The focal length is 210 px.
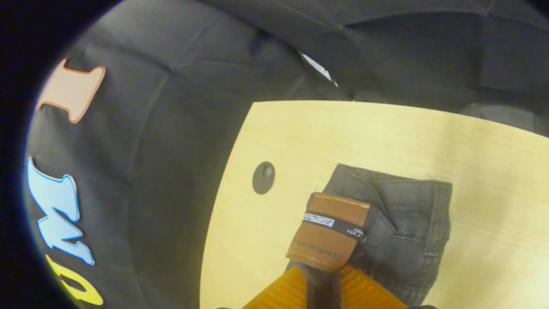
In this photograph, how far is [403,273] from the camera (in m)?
0.117

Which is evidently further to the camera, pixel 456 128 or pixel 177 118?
pixel 177 118

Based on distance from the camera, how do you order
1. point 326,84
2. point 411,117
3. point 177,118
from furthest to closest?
point 326,84 → point 177,118 → point 411,117

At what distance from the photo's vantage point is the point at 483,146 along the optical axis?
10.7cm

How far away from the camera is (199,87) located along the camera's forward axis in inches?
19.07

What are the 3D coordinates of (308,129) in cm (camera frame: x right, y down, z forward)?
(4.5, -3.8, 26.9)

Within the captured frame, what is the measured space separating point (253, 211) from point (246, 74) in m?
0.430

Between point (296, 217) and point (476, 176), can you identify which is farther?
point (296, 217)

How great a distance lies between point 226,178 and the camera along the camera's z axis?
379 millimetres

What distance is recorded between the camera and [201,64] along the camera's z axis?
0.461m

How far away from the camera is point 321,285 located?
0.097 meters

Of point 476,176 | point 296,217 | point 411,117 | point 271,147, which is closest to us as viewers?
point 476,176

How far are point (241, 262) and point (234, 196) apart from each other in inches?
4.98

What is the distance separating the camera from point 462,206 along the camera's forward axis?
106 millimetres

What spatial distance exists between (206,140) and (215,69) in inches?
8.58

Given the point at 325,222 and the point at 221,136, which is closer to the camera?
the point at 325,222

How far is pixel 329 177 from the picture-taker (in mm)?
216

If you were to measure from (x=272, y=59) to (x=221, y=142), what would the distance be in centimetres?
30.7

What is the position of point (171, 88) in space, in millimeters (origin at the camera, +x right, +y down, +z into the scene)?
(-271, -193, 440)

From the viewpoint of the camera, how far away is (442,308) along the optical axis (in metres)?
0.073

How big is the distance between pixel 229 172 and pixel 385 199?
0.292 meters

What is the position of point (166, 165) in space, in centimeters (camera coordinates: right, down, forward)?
(-28.9, 2.2, 47.8)

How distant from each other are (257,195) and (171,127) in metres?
0.336
